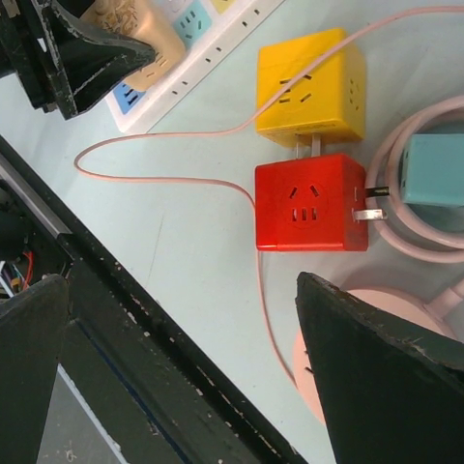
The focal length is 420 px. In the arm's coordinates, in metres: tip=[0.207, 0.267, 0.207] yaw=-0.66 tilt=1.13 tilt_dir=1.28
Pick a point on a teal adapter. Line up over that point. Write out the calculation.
Teal adapter: at (447, 169)
Spot straight below the gripper: (345, 282)
Gap right in the image ≈ 0.071 m
Gap up in the image ≈ 0.064 m
Image right, in the arm's axes = (cos(yaw), sin(yaw)) = (cos(-0.66), sin(-0.66)) = (0.790, -0.613)
Image up, in the arm's axes = (-sin(yaw), cos(yaw)) = (0.613, 0.790)
Move = gap right × image right + gap up × image up = 0.071 × (0.790, -0.613) + 0.064 × (0.613, 0.790) = (0.095, 0.007) m
New position = tip + move = (0.207, 0.267) + (0.095, 0.007) = (0.302, 0.274) m
Distance to move = √(0.095² + 0.007²) = 0.095 m
Already lined up (within 0.02 m)? 0.095 ≥ 0.02, so no
